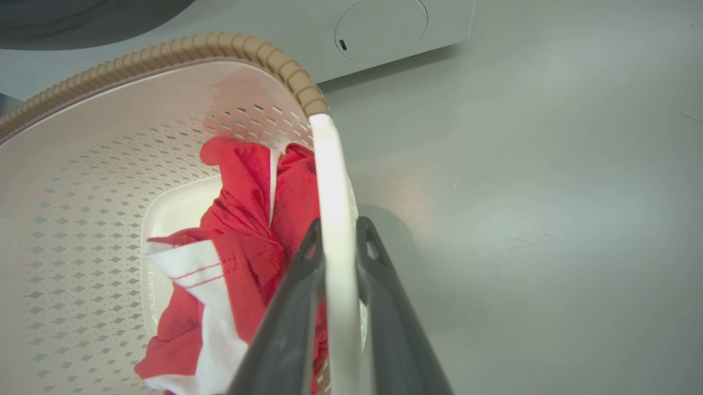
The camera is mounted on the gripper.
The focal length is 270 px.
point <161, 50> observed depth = 14 centimetres
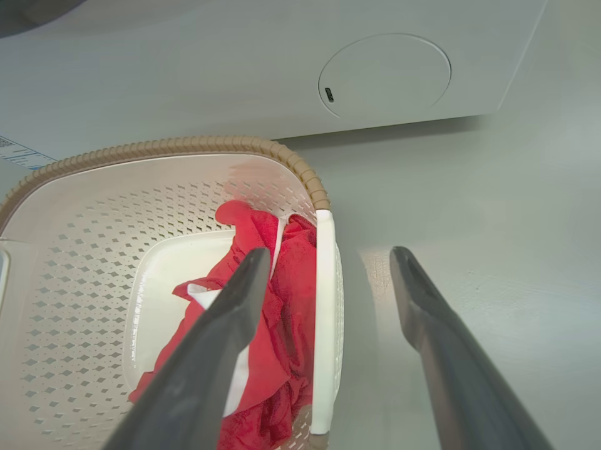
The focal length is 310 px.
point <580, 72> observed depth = 34 centimetres
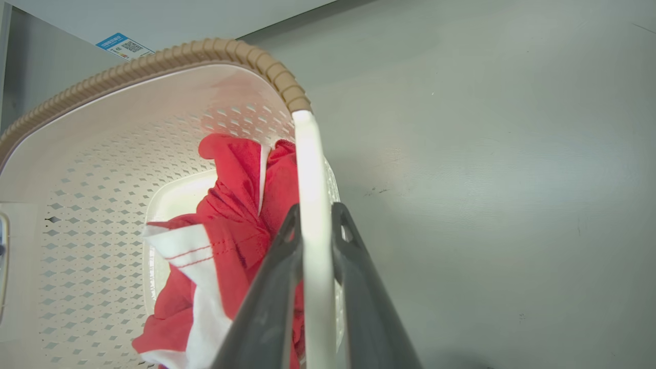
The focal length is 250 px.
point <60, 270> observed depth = 21 centimetres
